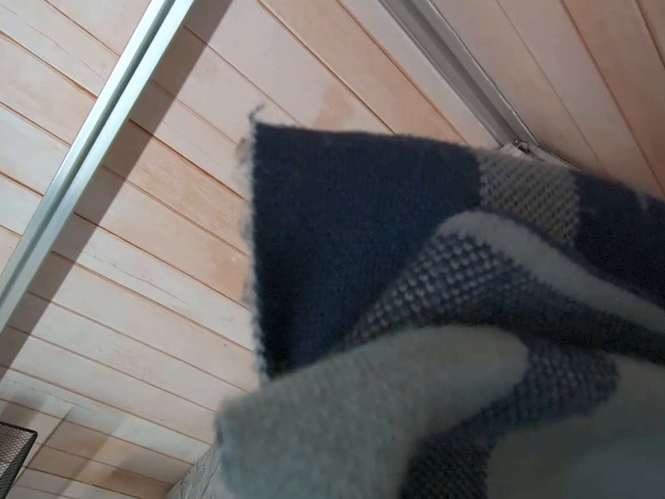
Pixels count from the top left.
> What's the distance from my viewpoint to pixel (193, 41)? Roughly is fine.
0.40 meters
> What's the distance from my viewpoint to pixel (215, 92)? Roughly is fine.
0.42 meters
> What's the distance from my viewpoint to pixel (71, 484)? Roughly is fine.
0.75 meters
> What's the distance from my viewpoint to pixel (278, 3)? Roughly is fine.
0.38 meters
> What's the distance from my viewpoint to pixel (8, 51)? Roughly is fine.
0.40 meters
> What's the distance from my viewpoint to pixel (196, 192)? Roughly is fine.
0.48 meters
